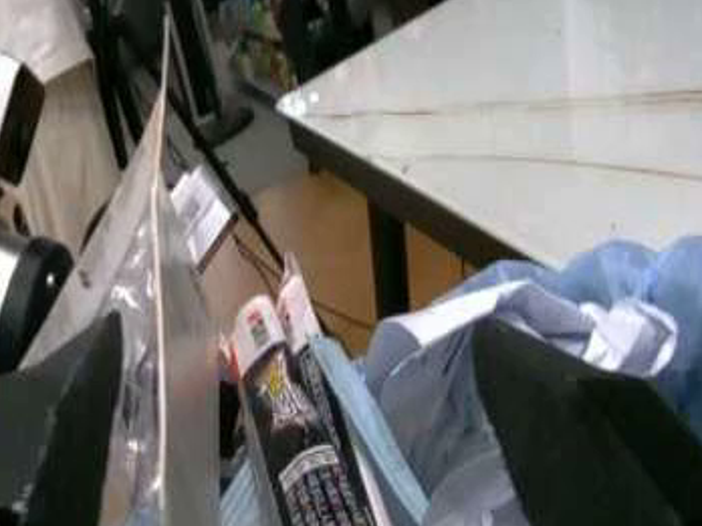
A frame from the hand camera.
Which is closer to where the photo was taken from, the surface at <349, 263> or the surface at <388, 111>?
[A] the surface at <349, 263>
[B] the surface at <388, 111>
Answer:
[B]
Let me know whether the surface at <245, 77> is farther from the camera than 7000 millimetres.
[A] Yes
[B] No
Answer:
[B]
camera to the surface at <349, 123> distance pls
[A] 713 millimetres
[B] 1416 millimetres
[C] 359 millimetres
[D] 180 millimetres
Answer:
[A]
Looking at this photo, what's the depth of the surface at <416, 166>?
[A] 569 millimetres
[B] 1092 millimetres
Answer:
[A]
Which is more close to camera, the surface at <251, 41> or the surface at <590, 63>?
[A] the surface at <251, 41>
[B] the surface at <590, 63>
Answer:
[B]
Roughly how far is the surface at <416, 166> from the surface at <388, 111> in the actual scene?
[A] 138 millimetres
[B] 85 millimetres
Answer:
[A]
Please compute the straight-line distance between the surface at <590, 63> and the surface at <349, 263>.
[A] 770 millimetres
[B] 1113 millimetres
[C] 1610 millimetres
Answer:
[C]
